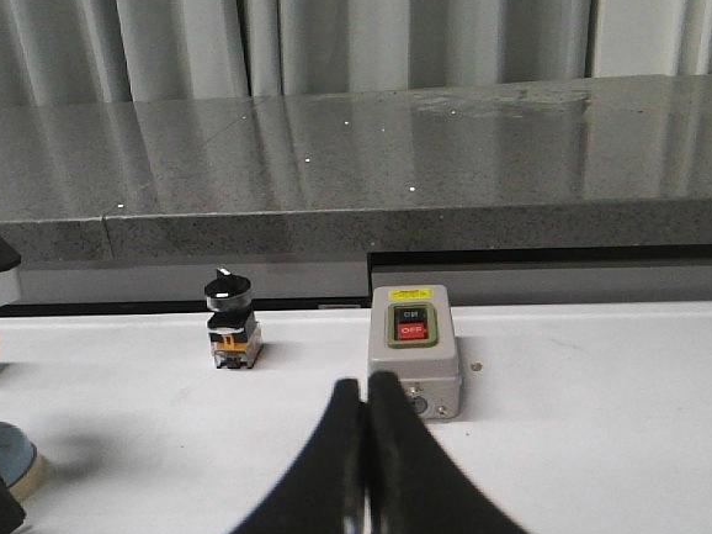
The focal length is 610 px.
Query: Which is farther away in this picture, the surface at (x=371, y=19) or the surface at (x=123, y=419)? Answer in JSON.
Result: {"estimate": "surface at (x=371, y=19)"}
Query: the depth at the surface at (x=264, y=299)? [centimeters] Answer in JSON.
Result: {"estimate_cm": 55.2}
Query: Depth to the surface at (x=106, y=82), please. [centimeters] Answer in JSON.
Result: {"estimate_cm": 110.7}
Query: Give me the depth of the surface at (x=476, y=516). [centimeters] Answer in JSON.
Result: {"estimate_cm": 6.9}
Query: distance camera the surface at (x=623, y=85)
[centimeters] Answer in JSON.
Result: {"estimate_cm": 94.3}
Query: How far back from the lens is the surface at (x=350, y=190)? [centimeters] Answer in JSON.
Result: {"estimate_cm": 54.5}
Query: need distance the surface at (x=350, y=190) to the surface at (x=123, y=419)
[centimeters] Answer in JSON.
Result: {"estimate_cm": 26.3}
